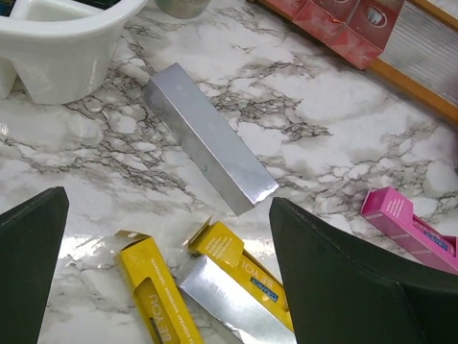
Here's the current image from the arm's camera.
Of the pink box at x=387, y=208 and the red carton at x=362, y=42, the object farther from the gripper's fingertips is the red carton.
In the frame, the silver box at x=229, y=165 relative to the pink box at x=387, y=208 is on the left.
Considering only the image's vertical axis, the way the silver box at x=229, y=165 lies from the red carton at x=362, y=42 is down.
